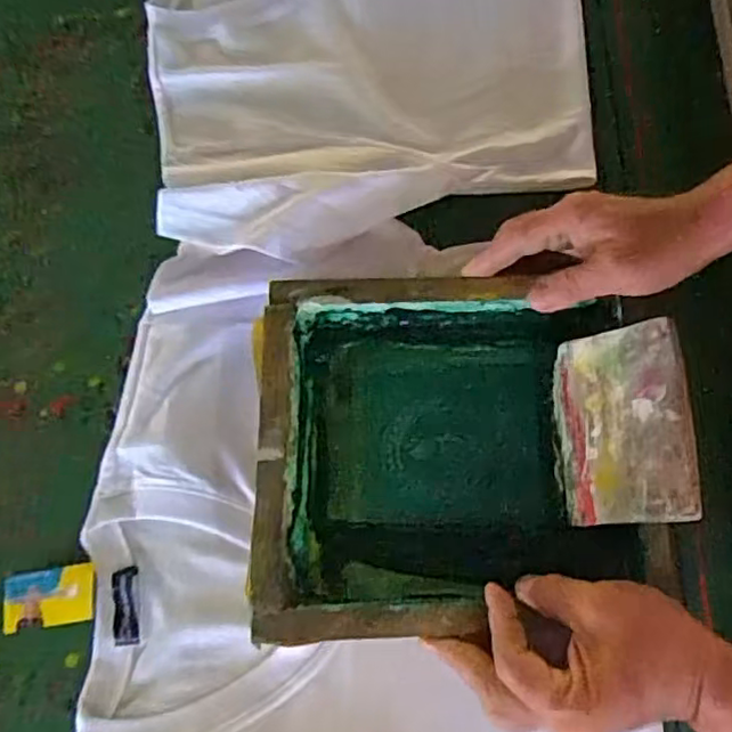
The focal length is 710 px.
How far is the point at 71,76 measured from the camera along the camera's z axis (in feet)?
2.178

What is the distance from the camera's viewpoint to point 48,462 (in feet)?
1.928

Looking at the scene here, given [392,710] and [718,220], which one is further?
[392,710]

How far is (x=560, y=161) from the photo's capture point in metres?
0.544

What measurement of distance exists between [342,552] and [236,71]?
412mm

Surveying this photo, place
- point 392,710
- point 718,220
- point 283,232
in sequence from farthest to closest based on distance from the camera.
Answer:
point 283,232
point 392,710
point 718,220

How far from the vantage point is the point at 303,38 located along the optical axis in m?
0.626

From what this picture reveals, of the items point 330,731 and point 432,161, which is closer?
point 330,731

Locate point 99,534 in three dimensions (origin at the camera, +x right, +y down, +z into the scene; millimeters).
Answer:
(-180, 119, 553)

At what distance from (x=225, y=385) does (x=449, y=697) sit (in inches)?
10.75

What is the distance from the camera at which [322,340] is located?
526mm

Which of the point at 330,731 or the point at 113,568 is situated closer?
the point at 330,731

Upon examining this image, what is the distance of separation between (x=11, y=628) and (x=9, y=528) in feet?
0.235

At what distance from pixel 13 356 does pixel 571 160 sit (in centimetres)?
46.1

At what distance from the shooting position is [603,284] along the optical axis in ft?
1.427

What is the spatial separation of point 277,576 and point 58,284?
12.64 inches

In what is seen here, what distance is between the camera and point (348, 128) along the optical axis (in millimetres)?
590

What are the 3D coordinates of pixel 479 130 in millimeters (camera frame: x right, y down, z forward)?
(97, -192, 569)

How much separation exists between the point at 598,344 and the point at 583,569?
0.516ft

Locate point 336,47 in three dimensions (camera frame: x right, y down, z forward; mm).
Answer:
(-18, -275, 625)

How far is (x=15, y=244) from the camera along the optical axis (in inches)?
25.37

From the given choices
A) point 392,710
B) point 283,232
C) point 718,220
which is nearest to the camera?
point 718,220

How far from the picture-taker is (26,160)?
0.658 metres
